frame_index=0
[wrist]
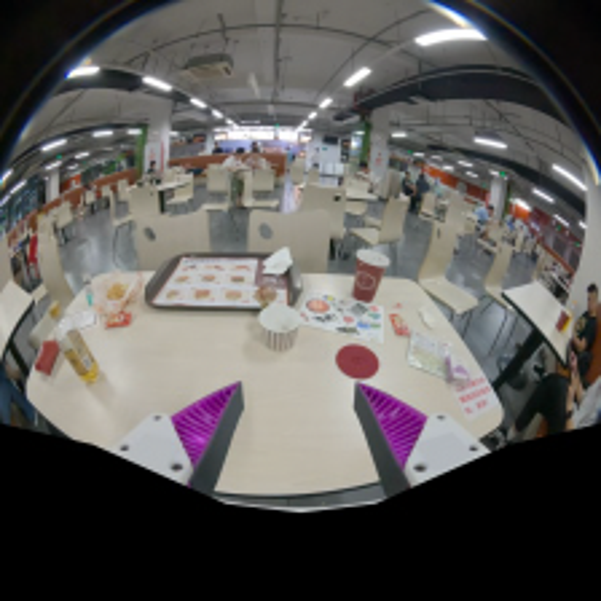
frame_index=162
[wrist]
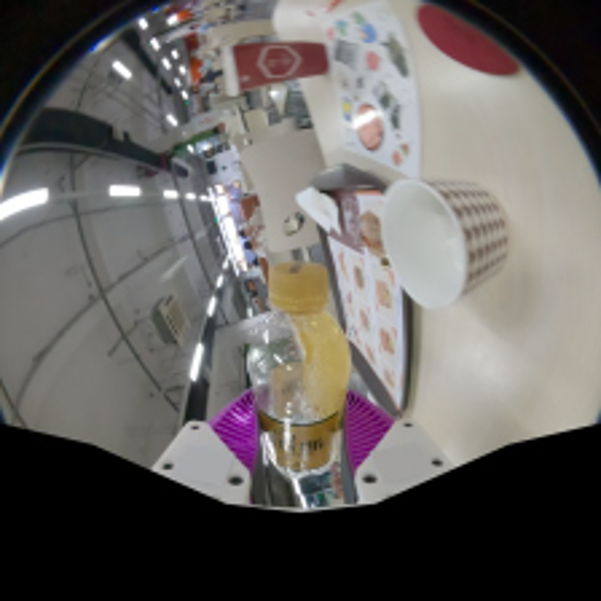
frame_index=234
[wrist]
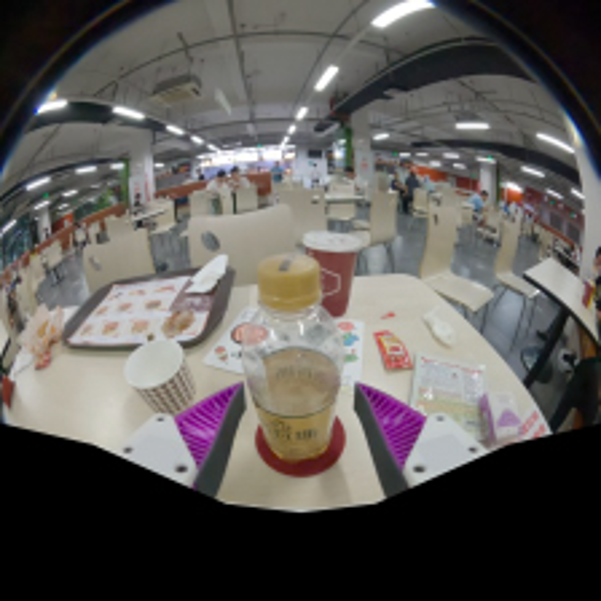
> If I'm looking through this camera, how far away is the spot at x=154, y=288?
485 mm
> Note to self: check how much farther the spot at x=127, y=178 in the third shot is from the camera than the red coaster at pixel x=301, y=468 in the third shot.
4422 mm
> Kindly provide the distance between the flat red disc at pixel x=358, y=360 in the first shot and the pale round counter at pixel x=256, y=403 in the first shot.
218 mm
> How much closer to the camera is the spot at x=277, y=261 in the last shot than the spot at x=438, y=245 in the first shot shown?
1268 mm
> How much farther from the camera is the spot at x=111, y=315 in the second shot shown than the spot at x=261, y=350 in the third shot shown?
2674 mm
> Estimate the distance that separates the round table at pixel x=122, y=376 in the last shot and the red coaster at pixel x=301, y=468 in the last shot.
284 mm
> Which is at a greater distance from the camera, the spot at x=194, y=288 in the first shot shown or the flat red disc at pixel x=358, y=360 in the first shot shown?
the spot at x=194, y=288 in the first shot shown
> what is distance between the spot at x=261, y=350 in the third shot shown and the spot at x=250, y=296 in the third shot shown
358 mm
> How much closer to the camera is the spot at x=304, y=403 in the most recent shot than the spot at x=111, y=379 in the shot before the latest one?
2283 mm
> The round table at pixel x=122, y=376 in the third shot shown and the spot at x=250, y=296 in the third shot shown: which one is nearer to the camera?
the round table at pixel x=122, y=376 in the third shot shown
